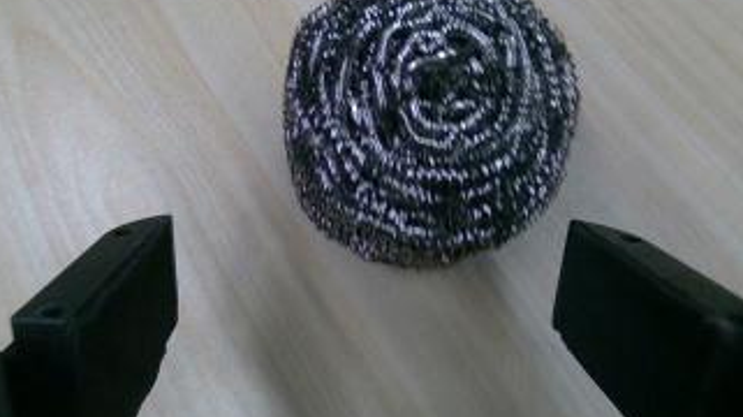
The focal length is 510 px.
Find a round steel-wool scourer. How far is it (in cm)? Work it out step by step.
Pixel: (431, 100)
Endpoints: (289, 164), (573, 64)
Apparent span = √((573 − 289)² + (164 − 64)²) = 301 px
Real span ≈ 5.8 cm
Distance = focal length × real span / apparent span = 510 × 5.8 / 301 = 9.8 cm
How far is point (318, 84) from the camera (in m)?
0.095
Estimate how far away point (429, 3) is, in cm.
9.2
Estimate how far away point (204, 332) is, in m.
0.125
